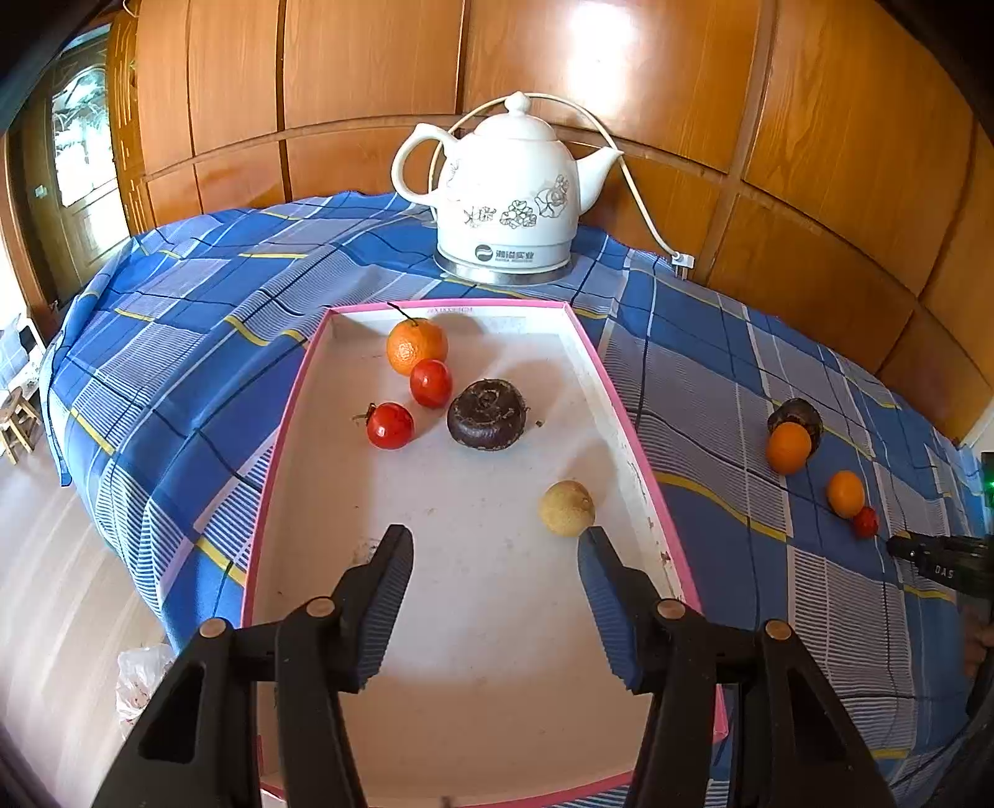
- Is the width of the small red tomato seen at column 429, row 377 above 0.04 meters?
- No
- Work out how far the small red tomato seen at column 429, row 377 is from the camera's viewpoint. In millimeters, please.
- The depth is 219 millimeters.
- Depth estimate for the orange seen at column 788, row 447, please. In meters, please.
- Roughly 0.215 meters from the viewpoint.
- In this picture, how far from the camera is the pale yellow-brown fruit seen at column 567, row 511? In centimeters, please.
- That's 17.0 centimeters.
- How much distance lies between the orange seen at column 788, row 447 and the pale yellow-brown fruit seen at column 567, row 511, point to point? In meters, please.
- approx 0.186 meters
